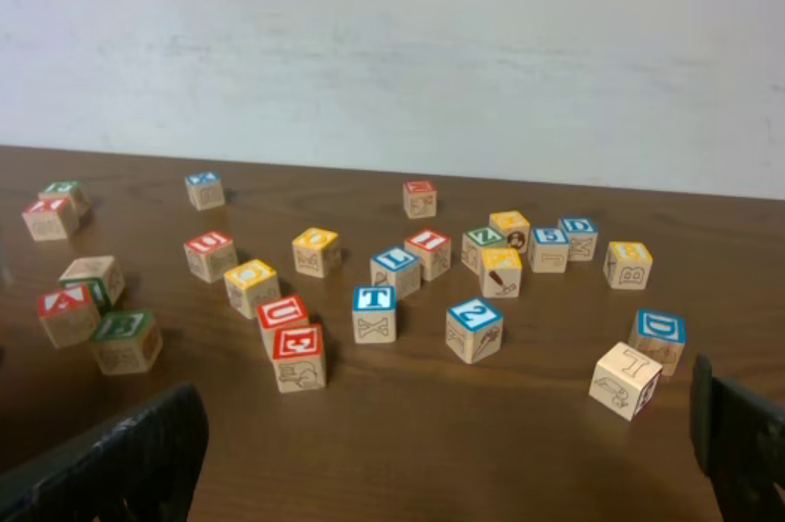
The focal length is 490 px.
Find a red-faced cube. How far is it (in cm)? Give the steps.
Location: (427, 245)
Edge pixels: (420, 232), (444, 272)
Apparent span = √((444 - 420)² + (272 - 232)²) = 47 px
True span ≈ 4.0 cm
Distance from the camera = focal length · true span / apparent span = 490 · 4.0 / 47 = 41.7 cm
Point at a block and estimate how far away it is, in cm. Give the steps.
Location: (626, 370)
Edge pixels: (598, 364), (650, 396)
Apparent span = √((650 - 598)² + (396 - 364)²) = 61 px
True span ≈ 3.7 cm
Distance from the camera = focal length · true span / apparent span = 490 · 3.7 / 61 = 29.7 cm
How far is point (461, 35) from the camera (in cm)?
53.9
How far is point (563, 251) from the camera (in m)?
0.43
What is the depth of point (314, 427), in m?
0.29
